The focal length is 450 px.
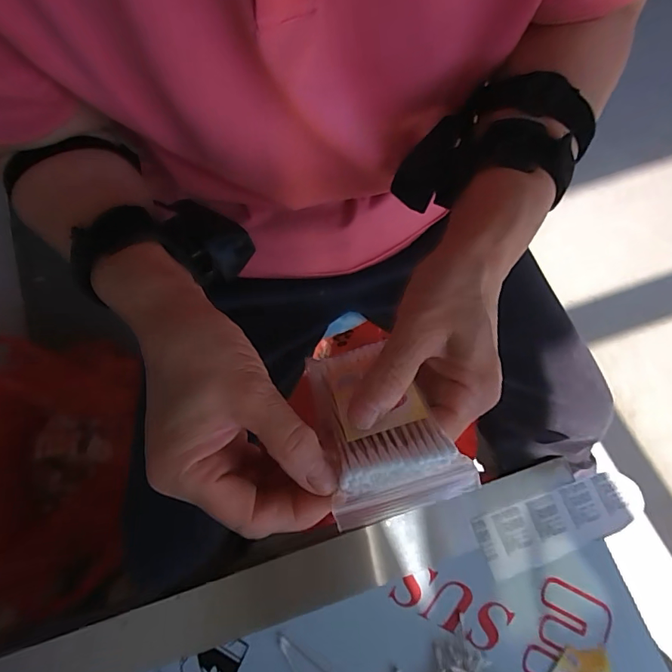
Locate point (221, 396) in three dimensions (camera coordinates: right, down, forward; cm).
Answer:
(-5.0, 2.6, 19.3)

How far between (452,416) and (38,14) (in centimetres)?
26.8

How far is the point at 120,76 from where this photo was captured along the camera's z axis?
0.22m

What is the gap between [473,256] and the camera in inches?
9.05

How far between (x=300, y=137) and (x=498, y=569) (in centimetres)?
46.6

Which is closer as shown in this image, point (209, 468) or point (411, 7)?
point (209, 468)

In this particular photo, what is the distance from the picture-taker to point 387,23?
0.732ft

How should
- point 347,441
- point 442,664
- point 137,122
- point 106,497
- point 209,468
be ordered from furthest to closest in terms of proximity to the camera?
point 106,497 > point 442,664 > point 137,122 > point 347,441 > point 209,468

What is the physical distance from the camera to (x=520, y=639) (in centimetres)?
48.1

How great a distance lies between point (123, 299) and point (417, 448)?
6.39 inches

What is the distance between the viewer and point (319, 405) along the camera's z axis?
24.8cm

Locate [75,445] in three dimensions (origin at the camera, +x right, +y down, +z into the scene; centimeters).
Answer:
(-49.4, 20.7, 83.3)

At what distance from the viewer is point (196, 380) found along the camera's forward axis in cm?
19.1

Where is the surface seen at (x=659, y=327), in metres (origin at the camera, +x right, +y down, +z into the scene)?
(0.727, -0.024, 1.073)

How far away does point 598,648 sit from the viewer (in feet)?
1.58

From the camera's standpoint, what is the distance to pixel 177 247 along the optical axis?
0.26 m

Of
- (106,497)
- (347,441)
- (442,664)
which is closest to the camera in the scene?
(347,441)

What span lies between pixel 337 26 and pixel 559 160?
0.474ft

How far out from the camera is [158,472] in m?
0.19

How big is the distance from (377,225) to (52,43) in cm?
25.7

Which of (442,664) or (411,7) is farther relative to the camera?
(442,664)

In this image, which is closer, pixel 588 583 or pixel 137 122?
pixel 137 122

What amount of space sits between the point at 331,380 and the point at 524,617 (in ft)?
1.32
